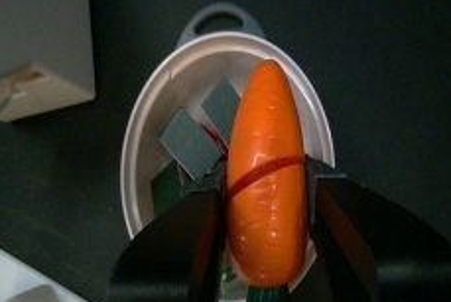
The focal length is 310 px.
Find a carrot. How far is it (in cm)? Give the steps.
Position in the image: (266, 176)
Edges: (229, 190), (304, 190)
Size in the image = 304 - 229 = 75 px
Real size ≈ 2.9 cm
Distance from the camera = focal length * real size / size in the image = 310 * 2.9 / 75 = 12.0 cm
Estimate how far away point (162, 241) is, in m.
0.08
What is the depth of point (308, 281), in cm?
19.5
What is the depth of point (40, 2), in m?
0.17
